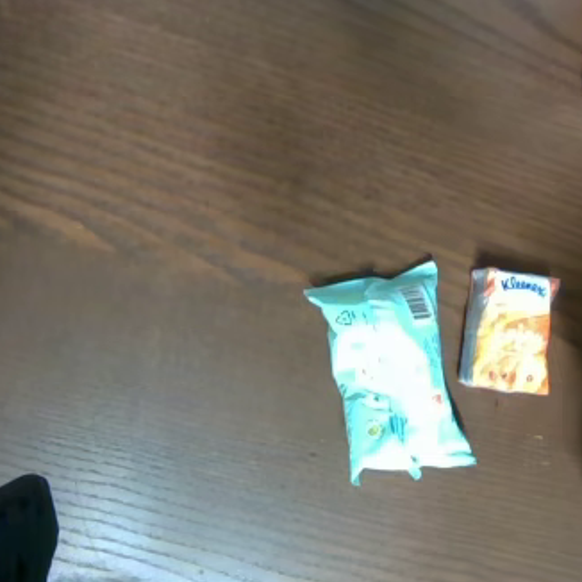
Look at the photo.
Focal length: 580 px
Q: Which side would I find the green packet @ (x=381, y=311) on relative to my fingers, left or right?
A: right
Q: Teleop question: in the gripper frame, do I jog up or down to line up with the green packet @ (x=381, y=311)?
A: down
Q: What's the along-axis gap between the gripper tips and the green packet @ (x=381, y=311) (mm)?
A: about 229 millimeters
